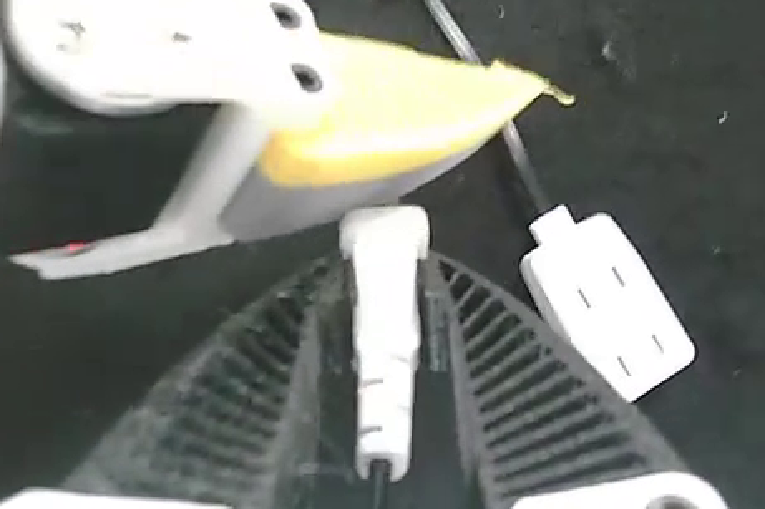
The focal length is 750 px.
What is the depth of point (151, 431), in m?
0.087
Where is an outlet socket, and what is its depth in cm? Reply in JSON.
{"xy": [611, 310], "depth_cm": 21.0}
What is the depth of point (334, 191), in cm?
11.4
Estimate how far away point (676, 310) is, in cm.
23.2
